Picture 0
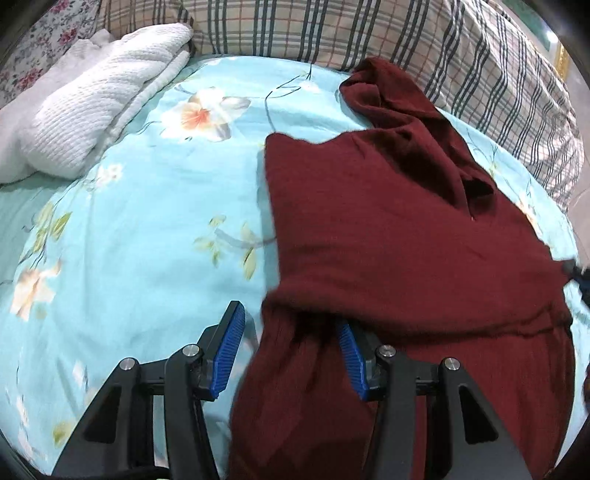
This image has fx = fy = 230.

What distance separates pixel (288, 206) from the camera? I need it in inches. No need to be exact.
6
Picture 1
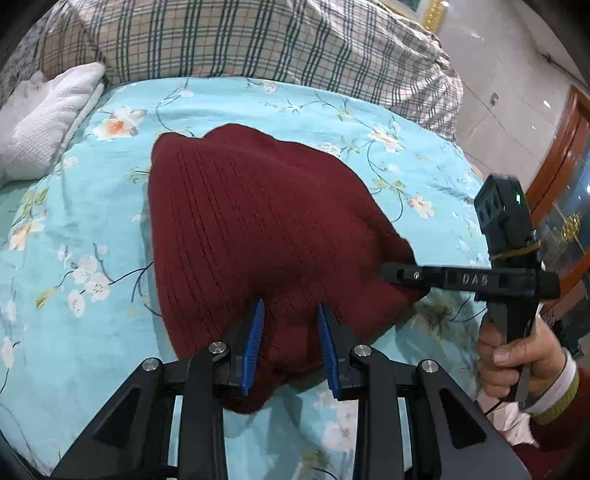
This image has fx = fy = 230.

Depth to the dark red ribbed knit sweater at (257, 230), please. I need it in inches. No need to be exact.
5
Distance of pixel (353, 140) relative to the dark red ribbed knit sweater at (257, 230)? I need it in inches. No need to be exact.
17
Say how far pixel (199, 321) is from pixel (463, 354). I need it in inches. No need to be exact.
11
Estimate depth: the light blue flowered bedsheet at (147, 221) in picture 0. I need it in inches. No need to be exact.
6
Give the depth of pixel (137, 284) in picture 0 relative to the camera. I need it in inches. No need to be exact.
5
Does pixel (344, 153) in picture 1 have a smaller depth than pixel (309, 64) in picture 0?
No.
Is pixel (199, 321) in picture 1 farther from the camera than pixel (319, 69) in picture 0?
No.
